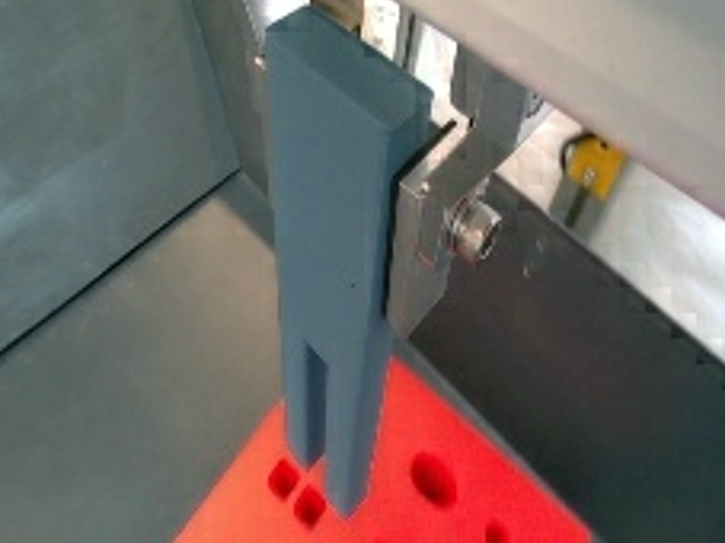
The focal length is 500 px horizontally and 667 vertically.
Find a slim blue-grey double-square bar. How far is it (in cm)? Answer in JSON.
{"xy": [343, 122], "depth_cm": 11.2}
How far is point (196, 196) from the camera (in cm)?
54.5
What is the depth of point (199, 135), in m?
0.546
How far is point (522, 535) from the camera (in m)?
0.359
